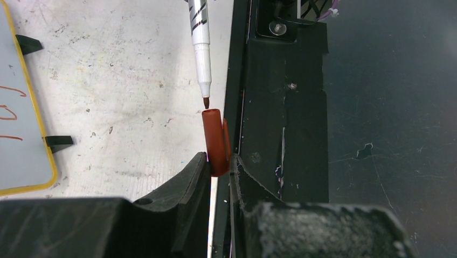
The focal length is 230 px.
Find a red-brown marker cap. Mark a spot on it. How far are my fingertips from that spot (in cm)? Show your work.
Where the fingertips would meet: pixel (219, 158), depth ≈ 14.9 cm
Red-brown marker cap: pixel (216, 134), depth ≈ 13.8 cm
Ahead = object depth - fingertip depth = 13.8 - 14.9 = -1.1 cm
Right of the fingertips ≈ -0.1 cm
Down from the fingertips ≈ -1.5 cm
Distance = sqrt(ahead^2 + right^2 + down^2) = sqrt((-1.1)^2 + (-0.1)^2 + (-1.5)^2) = 1.9 cm
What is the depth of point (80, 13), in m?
0.366
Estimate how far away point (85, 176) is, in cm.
30.7
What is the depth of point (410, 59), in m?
0.411
